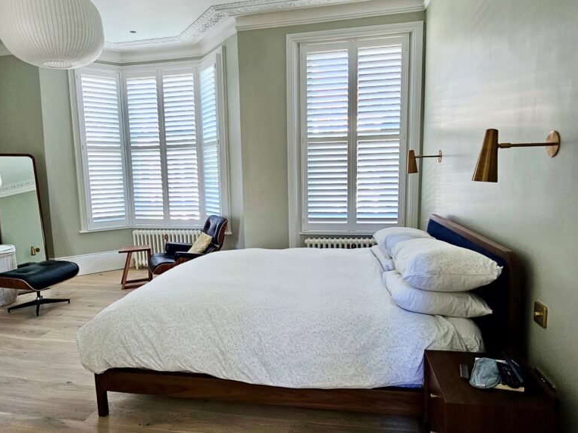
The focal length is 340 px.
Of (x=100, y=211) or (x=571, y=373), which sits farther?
(x=100, y=211)

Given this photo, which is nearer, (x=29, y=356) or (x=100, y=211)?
(x=29, y=356)

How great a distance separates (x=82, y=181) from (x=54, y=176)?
329mm

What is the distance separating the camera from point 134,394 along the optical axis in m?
2.11

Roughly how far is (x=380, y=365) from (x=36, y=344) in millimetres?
2950

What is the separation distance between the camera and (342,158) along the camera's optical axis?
3.89 meters

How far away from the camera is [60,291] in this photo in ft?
13.9

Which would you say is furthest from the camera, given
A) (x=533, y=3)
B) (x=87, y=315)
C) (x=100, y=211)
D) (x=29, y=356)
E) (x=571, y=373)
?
(x=100, y=211)

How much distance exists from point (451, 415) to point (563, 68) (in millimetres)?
1356

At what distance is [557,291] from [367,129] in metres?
2.81

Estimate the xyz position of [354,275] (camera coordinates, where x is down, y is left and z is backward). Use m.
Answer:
(0.42, -0.46, -2.37)

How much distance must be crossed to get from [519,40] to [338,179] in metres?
2.40

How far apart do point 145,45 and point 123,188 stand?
2.03 metres

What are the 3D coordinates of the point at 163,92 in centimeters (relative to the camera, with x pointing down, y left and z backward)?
(-177, 179, -482)

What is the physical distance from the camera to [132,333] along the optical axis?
6.24ft

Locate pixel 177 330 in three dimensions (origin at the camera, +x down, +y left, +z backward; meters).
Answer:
(0.63, 0.61, -1.87)

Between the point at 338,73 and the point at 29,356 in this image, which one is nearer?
the point at 29,356

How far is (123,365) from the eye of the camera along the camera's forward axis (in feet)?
6.29

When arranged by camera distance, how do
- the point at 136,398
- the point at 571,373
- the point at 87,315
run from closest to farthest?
the point at 571,373, the point at 136,398, the point at 87,315

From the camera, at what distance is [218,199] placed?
4577mm

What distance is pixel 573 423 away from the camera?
4.01ft

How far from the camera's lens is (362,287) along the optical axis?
6.99 ft

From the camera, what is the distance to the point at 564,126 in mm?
1270
